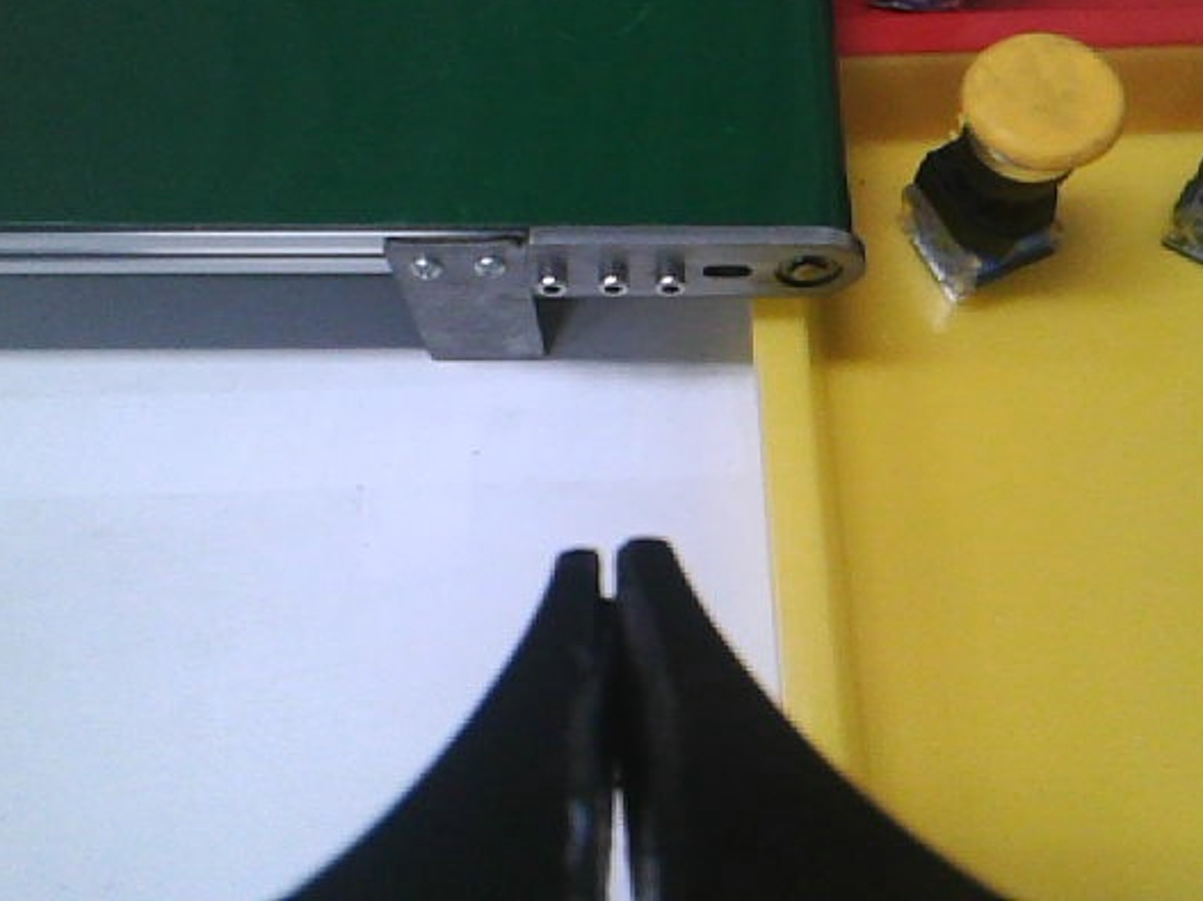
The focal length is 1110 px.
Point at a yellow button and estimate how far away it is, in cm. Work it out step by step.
Pixel: (1039, 96)
Opposite edges: (998, 42), (1087, 161)
Span in the image = √((1087 - 998)² + (161 - 42)²) = 149 px
Actual span ≈ 3.6 cm
Depth = focal length · actual span / span in the image = 1110 · 3.6 / 149 = 26.8 cm
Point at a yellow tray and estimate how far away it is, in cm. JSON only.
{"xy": [1055, 491], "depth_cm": 30.2}
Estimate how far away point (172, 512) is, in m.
0.31
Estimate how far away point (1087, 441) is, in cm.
30.8
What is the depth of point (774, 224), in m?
0.26
